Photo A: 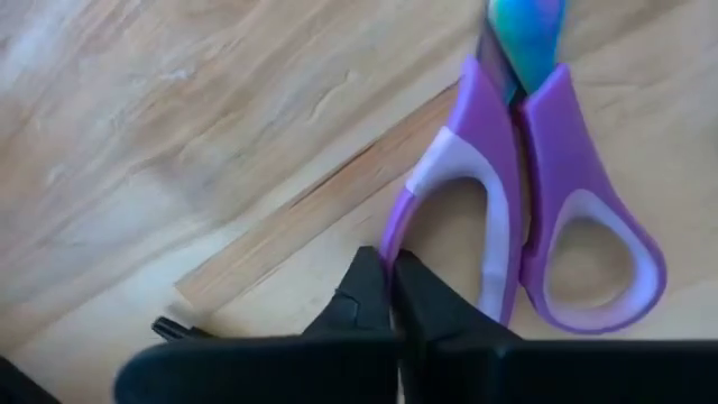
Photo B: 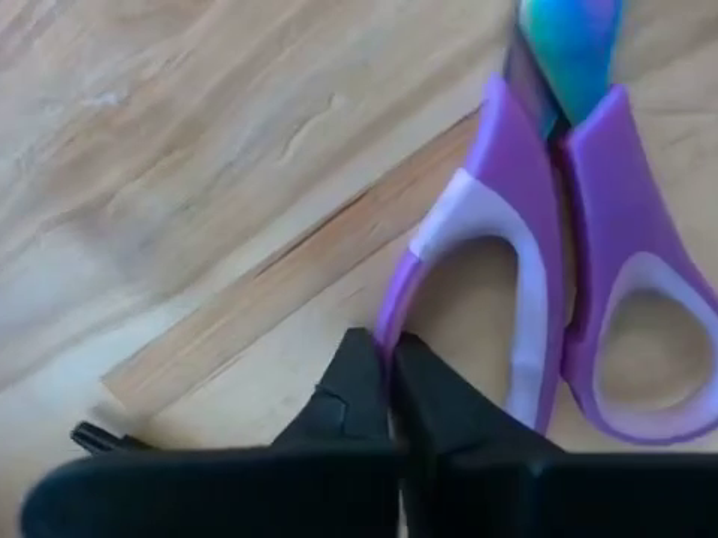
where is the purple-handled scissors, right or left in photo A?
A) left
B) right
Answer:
B)
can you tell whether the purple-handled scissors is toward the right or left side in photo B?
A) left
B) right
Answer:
B)
